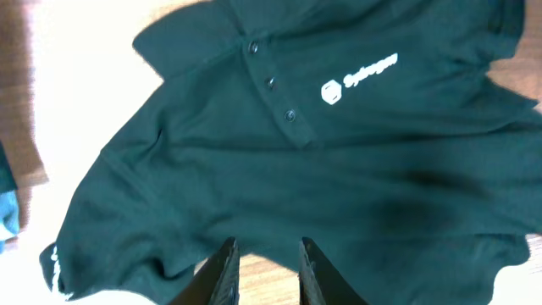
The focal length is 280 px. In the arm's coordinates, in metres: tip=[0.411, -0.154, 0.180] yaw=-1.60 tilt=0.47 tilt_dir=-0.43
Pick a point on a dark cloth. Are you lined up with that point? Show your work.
Dark cloth: pixel (386, 169)
Where the gripper would land: (234, 182)
Gap right in the image ≈ 0.171 m
Gap up in the image ≈ 0.012 m
Image right, in the arm's axes = (cos(yaw), sin(yaw)) = (cos(-1.60), sin(-1.60)) = (-0.029, -1.000)
Image up, in the arm's axes = (-sin(yaw), cos(yaw)) = (1.000, -0.029)
Move = gap right × image right + gap up × image up = 0.171 × (-0.029, -1.000) + 0.012 × (1.000, -0.029) = (0.007, -0.171) m
Target = tip + move = (0.411, -0.154) + (0.007, -0.171) = (0.418, -0.325) m
Length of the move = √(0.007² + (-0.171)²) = 0.171 m
Lined up (within 0.02 m)? 0.171 ≥ 0.02, so no
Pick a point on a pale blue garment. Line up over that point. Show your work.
Pale blue garment: pixel (12, 206)
Where the gripper would land: (234, 182)
Gap right in the image ≈ -0.194 m
Gap up in the image ≈ -0.018 m
Image right, in the arm's axes = (cos(yaw), sin(yaw)) = (cos(-1.60), sin(-1.60)) = (-0.029, -1.000)
Image up, in the arm's axes = (-sin(yaw), cos(yaw)) = (1.000, -0.029)
Move = gap right × image right + gap up × image up = -0.194 × (-0.029, -1.000) + (-0.018) × (1.000, -0.029) = (-0.012, 0.195) m
Target = tip + move = (0.411, -0.154) + (-0.012, 0.195) = (0.399, 0.041) m
Length of the move = √((-0.012)² + 0.195²) = 0.195 m
Lined up to begin with (within 0.02 m)? 0.195 ≥ 0.02, so no
